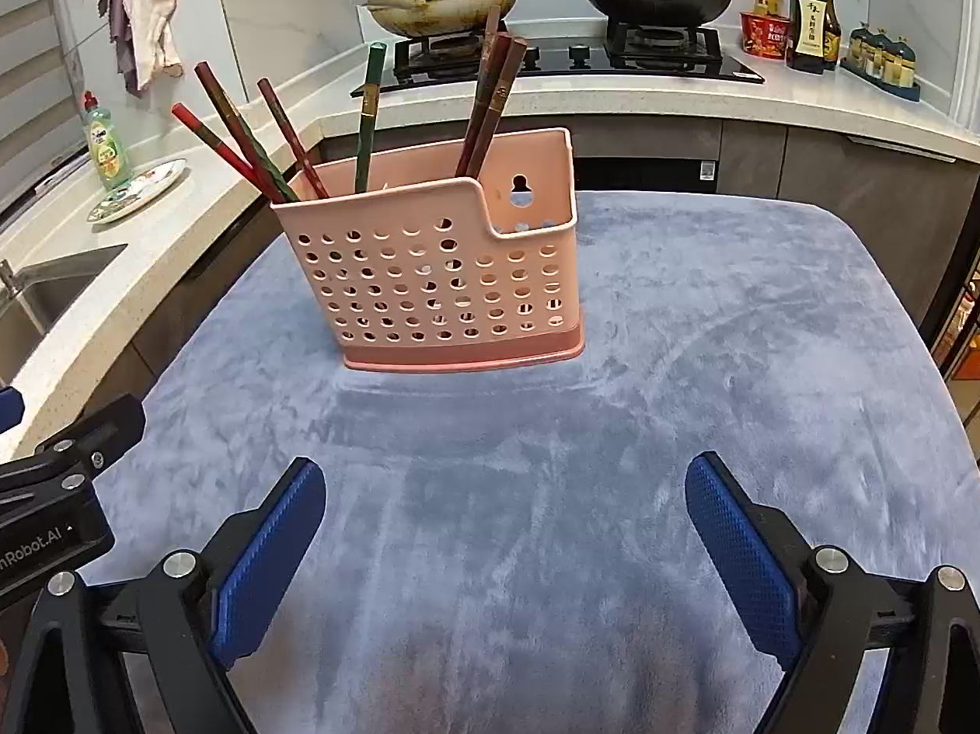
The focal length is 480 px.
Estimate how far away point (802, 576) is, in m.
0.067
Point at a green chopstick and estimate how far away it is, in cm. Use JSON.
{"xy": [377, 46], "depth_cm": 18.5}
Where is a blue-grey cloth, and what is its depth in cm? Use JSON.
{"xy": [506, 628], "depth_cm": 20.6}
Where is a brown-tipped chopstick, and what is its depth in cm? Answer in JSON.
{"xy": [514, 53], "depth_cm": 20.0}
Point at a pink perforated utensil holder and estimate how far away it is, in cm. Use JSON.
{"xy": [428, 271], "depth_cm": 28.8}
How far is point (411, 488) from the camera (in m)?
0.273
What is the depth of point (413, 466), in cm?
28.6
